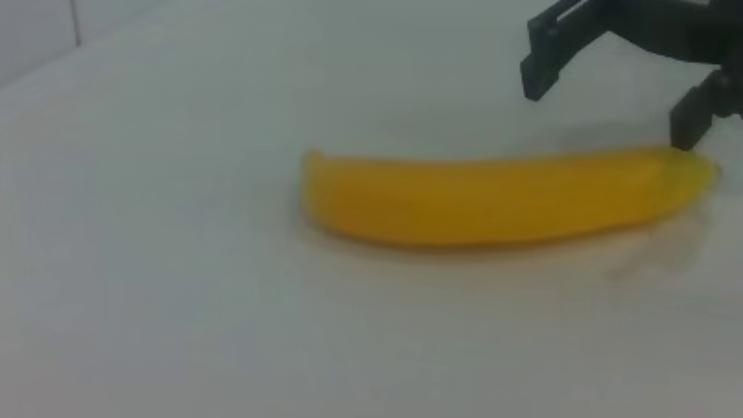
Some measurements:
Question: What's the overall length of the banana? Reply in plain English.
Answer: It's 173 mm long.

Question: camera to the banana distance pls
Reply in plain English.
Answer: Looks like 476 mm.

